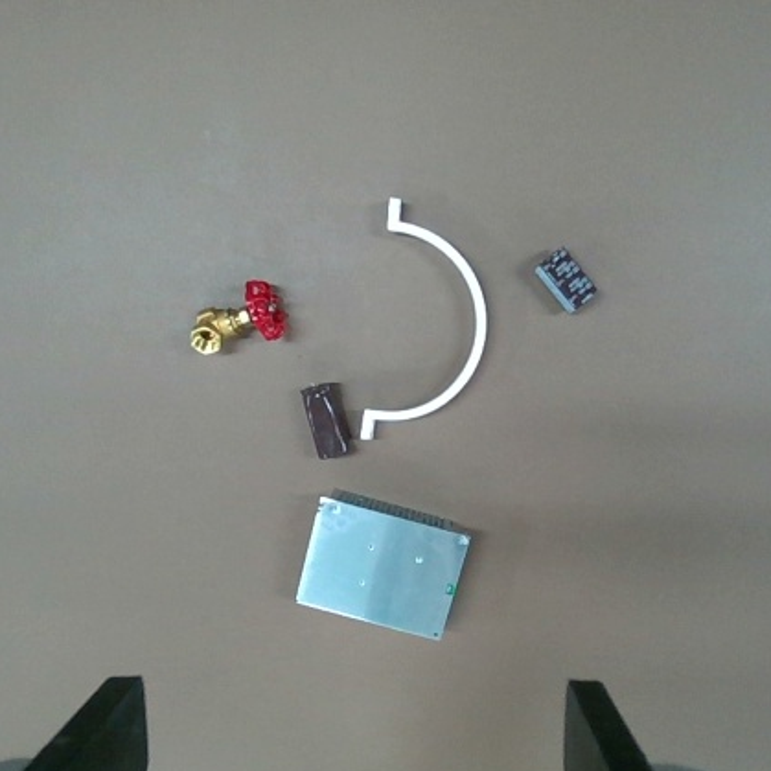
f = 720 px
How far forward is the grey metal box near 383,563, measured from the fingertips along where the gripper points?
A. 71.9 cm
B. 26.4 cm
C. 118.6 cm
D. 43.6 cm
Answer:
D. 43.6 cm
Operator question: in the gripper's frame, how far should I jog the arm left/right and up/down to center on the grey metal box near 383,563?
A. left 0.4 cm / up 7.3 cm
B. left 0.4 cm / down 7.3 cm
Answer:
B. left 0.4 cm / down 7.3 cm
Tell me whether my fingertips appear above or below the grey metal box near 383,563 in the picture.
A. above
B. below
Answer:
B. below
